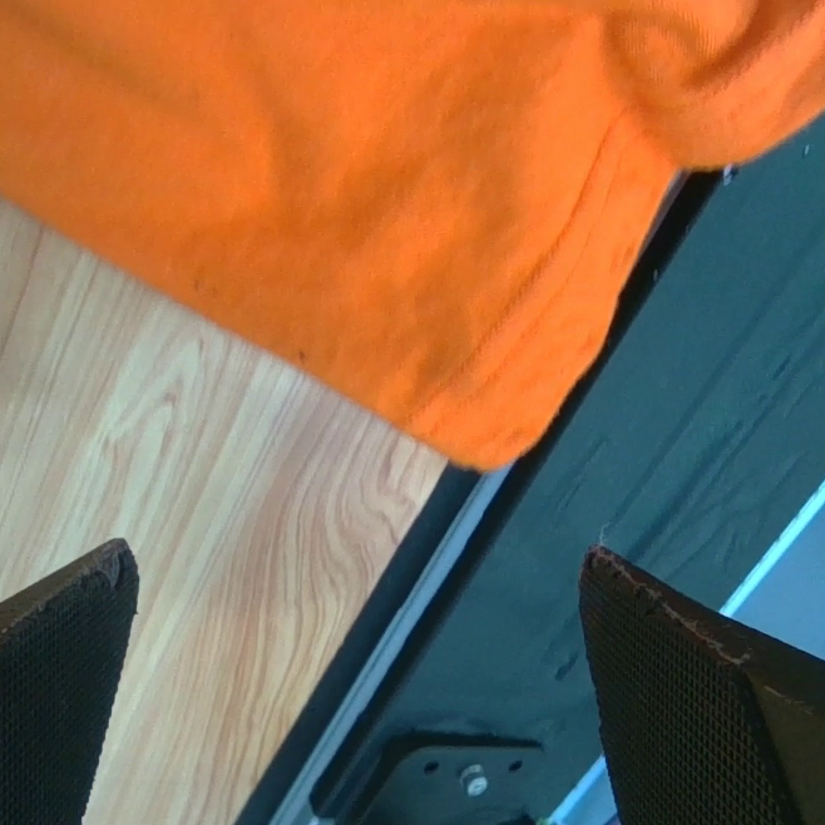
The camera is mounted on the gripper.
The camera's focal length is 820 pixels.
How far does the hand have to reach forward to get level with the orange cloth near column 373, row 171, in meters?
0.067 meters

